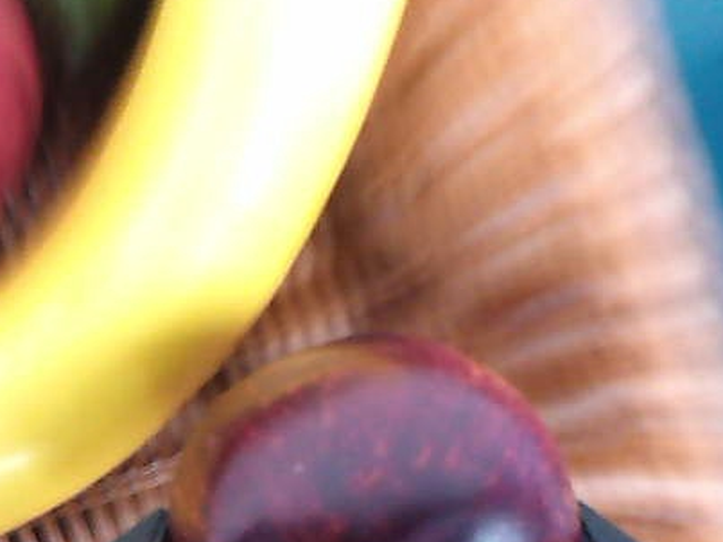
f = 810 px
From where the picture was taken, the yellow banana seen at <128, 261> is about 141 mm away.
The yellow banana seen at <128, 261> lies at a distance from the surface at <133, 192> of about 12 mm.
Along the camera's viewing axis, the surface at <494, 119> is 166 mm out.
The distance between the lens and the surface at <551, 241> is 161 mm.
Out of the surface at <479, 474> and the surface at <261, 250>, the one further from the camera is the surface at <261, 250>.
